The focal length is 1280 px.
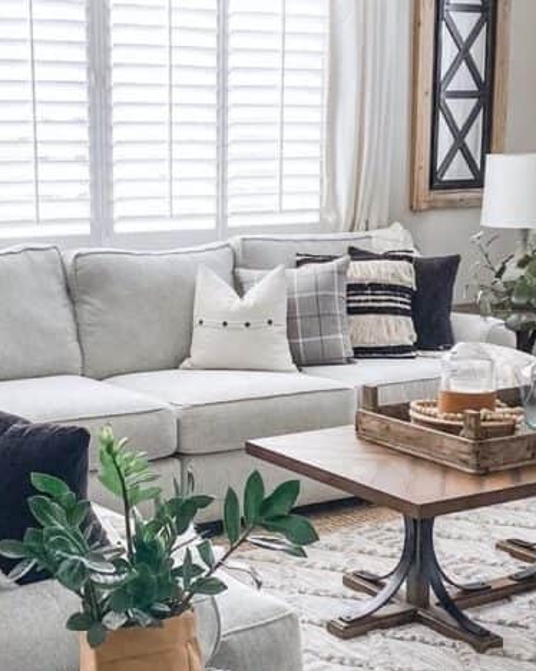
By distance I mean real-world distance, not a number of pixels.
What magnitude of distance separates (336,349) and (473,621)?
5.50 feet

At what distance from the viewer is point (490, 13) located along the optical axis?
20.5 ft

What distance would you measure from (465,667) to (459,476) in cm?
48

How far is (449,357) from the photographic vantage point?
11.6 feet

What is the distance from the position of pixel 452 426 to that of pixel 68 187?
2.24m

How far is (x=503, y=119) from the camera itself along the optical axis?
6361 millimetres

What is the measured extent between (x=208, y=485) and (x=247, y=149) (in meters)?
1.83

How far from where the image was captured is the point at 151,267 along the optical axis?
4.87m

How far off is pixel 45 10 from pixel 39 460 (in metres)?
3.36

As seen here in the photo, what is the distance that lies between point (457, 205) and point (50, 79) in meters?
2.18

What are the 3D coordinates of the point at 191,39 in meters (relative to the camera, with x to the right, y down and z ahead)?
(-0.32, -1.19, 5.31)

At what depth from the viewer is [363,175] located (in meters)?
5.79

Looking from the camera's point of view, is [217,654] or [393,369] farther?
[393,369]

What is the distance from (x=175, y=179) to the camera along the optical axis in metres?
5.37

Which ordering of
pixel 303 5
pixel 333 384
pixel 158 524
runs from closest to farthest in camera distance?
pixel 158 524 < pixel 333 384 < pixel 303 5

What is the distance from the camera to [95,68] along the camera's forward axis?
5083mm

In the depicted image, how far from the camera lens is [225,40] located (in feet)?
17.7

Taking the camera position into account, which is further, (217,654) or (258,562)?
(258,562)

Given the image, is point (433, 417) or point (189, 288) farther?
point (189, 288)

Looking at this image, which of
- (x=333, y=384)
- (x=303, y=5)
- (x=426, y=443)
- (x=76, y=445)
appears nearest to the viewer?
(x=76, y=445)

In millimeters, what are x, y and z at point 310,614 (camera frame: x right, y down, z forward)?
(119, 773, 3513)

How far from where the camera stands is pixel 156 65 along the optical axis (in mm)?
5234

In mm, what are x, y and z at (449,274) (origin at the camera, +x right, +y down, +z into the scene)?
(722, -238, 5240)
